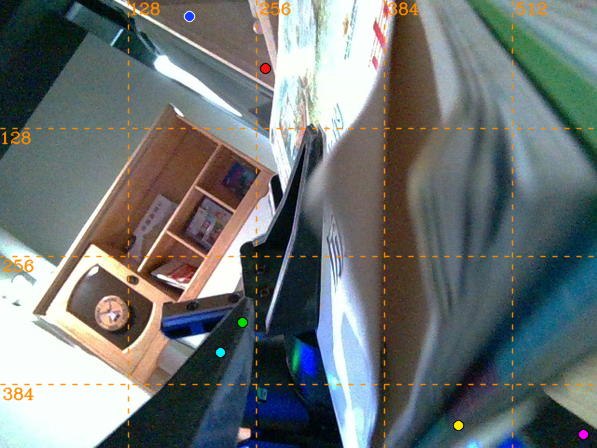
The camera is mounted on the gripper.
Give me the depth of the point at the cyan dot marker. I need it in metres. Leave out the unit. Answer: 0.077
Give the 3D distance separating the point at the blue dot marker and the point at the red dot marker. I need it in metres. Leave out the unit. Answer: 0.173
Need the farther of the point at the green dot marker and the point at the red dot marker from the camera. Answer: point at the red dot marker
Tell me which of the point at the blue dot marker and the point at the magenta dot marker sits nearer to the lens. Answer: point at the magenta dot marker
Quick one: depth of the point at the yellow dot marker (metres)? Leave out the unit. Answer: 0.074
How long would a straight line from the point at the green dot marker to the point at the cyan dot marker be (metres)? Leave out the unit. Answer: 0.011
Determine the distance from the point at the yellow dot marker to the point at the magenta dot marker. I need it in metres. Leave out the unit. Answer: 0.020
